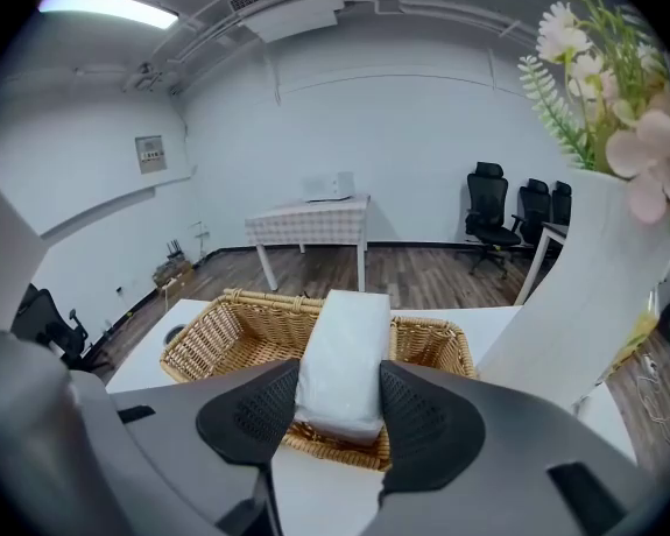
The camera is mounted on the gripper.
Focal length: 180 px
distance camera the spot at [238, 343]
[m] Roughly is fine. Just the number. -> 0.25
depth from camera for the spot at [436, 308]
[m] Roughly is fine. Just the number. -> 1.27
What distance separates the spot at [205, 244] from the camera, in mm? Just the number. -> 2619
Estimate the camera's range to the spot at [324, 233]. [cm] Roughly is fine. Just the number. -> 131
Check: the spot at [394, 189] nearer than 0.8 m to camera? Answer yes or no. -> No
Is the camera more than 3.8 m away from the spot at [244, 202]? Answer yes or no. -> No
